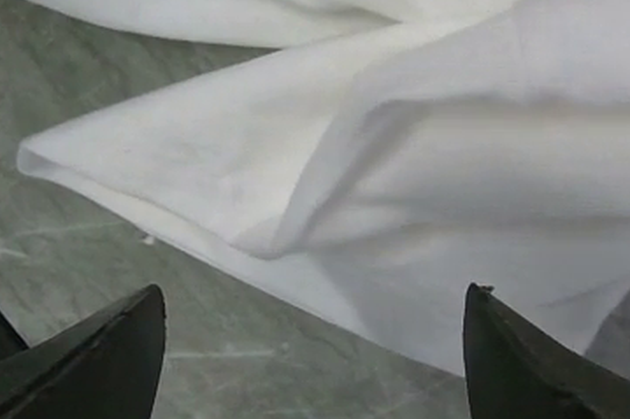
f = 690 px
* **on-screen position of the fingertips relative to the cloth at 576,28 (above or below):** below
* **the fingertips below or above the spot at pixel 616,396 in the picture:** above
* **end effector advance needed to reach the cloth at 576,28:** 20 mm
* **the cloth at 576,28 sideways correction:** right by 47 mm
